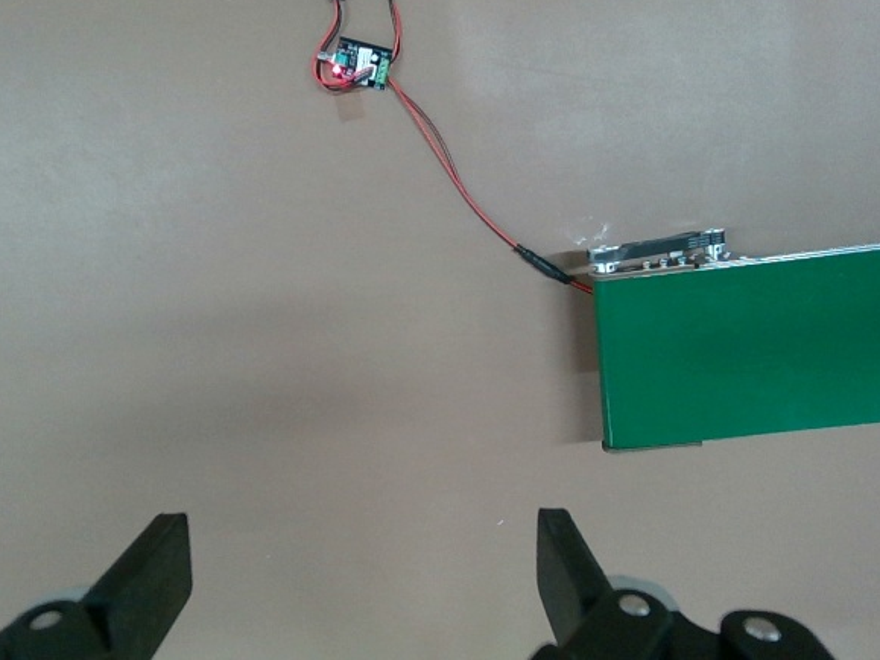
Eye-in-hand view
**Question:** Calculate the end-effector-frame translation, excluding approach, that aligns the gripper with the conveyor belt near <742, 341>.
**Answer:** 289 mm to the right, then 1 mm up.

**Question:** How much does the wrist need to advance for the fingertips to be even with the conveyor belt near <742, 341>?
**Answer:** 322 mm.

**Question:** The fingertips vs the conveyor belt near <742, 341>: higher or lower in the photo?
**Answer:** Lower.

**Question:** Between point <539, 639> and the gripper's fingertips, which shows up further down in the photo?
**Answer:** Point <539, 639>.

